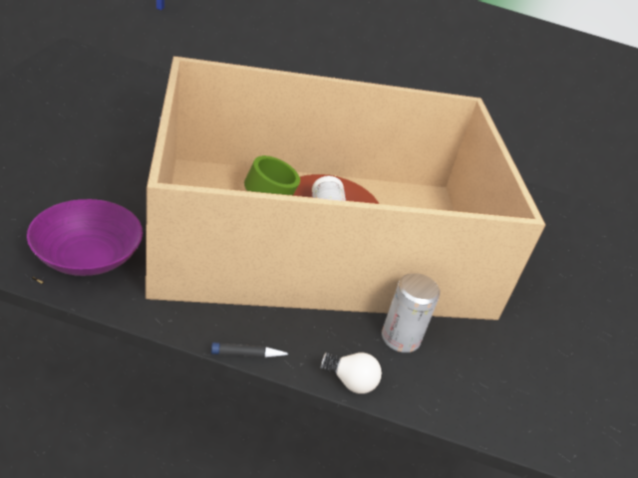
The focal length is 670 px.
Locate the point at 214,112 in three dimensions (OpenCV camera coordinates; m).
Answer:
(-0.200, -0.245, 1.301)

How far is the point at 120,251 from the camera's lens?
1132 mm

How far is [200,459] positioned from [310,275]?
98.7 cm

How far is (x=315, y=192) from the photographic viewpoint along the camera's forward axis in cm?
124.9

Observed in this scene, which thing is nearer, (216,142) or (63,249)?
(63,249)

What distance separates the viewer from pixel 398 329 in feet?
3.423

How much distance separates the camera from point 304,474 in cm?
184.7

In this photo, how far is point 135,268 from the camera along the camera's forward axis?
112.0 cm

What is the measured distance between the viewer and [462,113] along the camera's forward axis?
1338mm

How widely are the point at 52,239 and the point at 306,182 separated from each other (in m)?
0.486

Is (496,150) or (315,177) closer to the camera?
(496,150)

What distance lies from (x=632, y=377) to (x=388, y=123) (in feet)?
2.151

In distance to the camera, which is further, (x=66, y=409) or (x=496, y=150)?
(x=66, y=409)

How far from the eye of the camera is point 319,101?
1300mm

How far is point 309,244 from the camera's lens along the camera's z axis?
1.023m

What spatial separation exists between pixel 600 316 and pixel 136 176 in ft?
3.016

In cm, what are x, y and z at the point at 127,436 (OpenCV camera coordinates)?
(-52.0, 53.8, 185.1)
